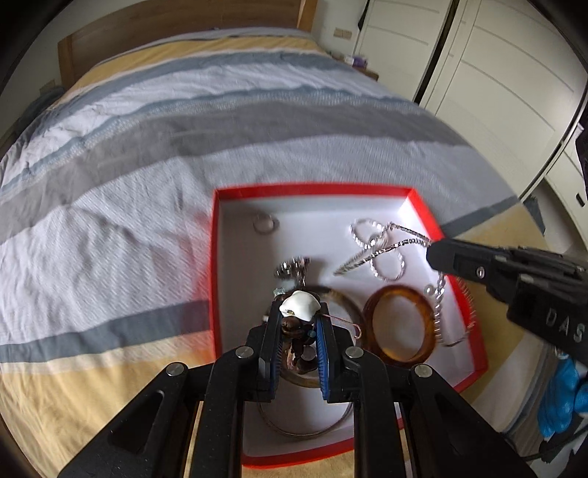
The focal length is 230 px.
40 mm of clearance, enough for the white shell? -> yes
